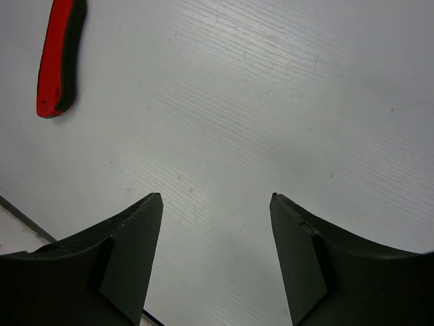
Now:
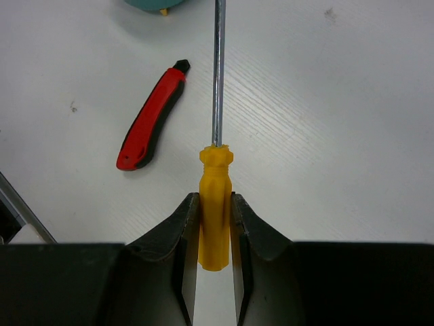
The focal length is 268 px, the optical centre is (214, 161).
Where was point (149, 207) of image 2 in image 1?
[86, 150]
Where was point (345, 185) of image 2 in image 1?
[287, 68]
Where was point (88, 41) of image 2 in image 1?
out of view
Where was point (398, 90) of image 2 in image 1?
out of view
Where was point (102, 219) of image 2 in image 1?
[47, 174]
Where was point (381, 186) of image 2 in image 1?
[331, 58]
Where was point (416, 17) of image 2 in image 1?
out of view
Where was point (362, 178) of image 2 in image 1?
[307, 55]
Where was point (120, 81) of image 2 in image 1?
[21, 18]
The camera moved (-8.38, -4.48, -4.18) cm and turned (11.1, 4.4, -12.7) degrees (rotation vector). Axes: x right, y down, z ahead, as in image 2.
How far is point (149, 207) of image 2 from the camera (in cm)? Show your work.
Match in image 1: (86, 150)
Lens distortion: small
Corrected for the turn = (86, 150) rotated by (-11.1, -4.4, 12.7) degrees = (60, 171)
Parallax in x = 60 - 149 = -89 px
Pixels from centre = 60 - 214 = -154 px
Depth = (focal length * move right - pixels from centre * move ahead) / parallax = (268 * (-8.38) - (-154) * (-4.18)) / (-89) = (-2245.84 - 643.72) / (-89) = -2889.56 / (-89) = 32.5 cm
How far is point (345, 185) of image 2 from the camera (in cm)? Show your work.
Match in image 1: (287, 68)
Lens distortion: small
Corrected for the turn = (287, 68) rotated by (-11.1, -4.4, 12.7) degrees = (275, 139)
Parallax in x = 275 - 345 = -70 px
Pixels from centre = 275 - 214 = 61 px
Depth = (focal length * move right - pixels from centre * move ahead) / parallax = (268 * (-8.38) - 61 * (-4.18)) / (-70) = (-2245.84 - (-254.98)) / (-70) = -1990.86 / (-70) = 28.4 cm
